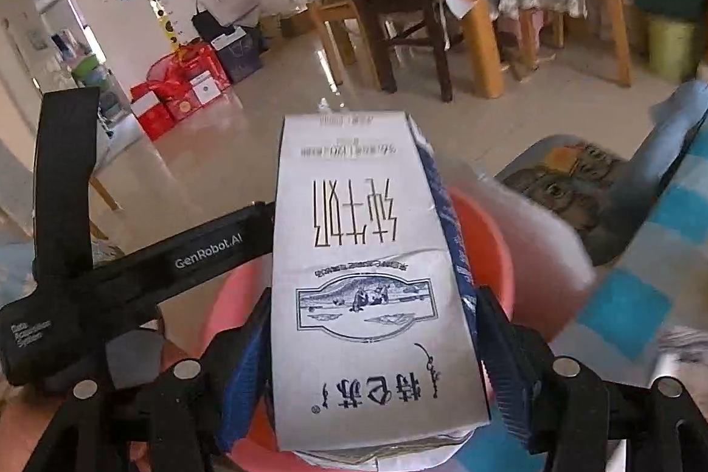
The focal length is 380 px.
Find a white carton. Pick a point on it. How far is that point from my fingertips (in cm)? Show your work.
Where the fingertips would meet: at (385, 303), depth ≈ 12.9 cm
White carton: at (373, 361), depth ≈ 9.0 cm
Forward = object depth - fingertip depth = 9.0 - 12.9 = -3.9 cm
Right of the fingertips ≈ -0.3 cm
Down from the fingertips ≈ 0.5 cm
Distance = √(forward² + right² + down²) = √((-3.9)² + (-0.3)² + 0.5²) = 3.9 cm
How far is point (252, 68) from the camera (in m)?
2.791
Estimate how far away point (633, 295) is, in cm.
20.7
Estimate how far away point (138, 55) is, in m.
2.376
